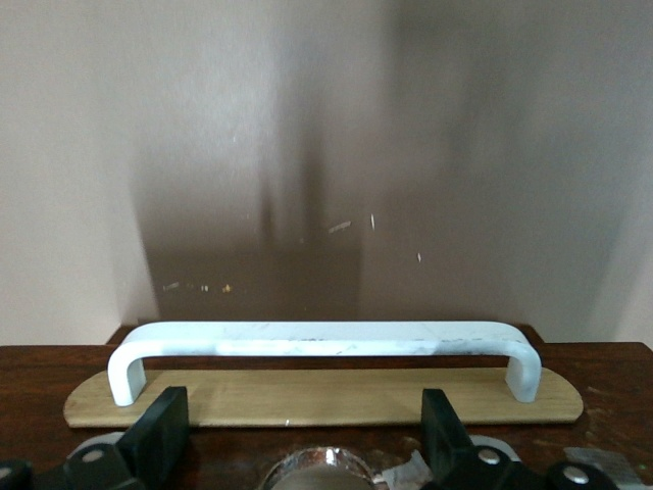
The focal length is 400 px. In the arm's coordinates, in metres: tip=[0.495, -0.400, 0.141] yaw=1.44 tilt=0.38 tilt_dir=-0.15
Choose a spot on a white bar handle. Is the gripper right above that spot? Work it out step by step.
White bar handle: pixel (328, 338)
Going straight down, the gripper lands at: (316, 242)
Error right in the image ≈ 0.010 m
Error up in the image ≈ 0.011 m (measured in the arm's xy plane; from this camera angle, the point appears below the landing spot)
Image right, in the arm's axes = (cos(yaw), sin(yaw)) = (cos(1.44), sin(1.44)) = (0.130, 0.991)
Image up, in the arm's axes = (-sin(yaw), cos(yaw)) = (-0.991, 0.130)
Move = error right * image right + error up * image up = 0.010 * (0.130, 0.991) + 0.011 * (-0.991, 0.130) = (-0.010, 0.011) m
New position = tip + move = (0.495, -0.400) + (-0.010, 0.011) = (0.485, -0.389) m
Distance to move = sqrt((-0.010)^2 + 0.011^2) = 0.015 m
Lined up (within 0.02 m)? 0.015 < 0.02, so yes
